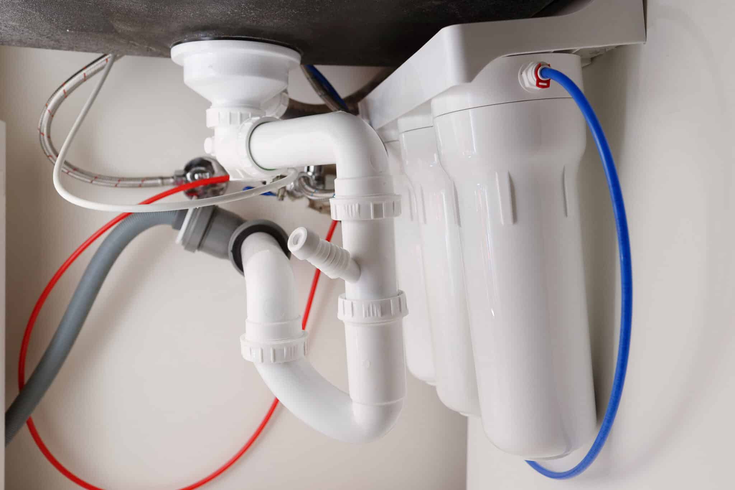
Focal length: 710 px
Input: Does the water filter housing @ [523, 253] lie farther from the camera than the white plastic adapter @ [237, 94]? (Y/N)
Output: N
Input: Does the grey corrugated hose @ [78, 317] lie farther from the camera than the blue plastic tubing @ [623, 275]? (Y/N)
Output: Y
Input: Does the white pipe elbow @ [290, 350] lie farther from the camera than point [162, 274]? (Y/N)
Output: N
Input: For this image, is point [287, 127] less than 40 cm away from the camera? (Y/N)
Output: N
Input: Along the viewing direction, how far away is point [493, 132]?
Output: 49.3 cm
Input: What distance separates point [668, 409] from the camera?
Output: 49.1 cm
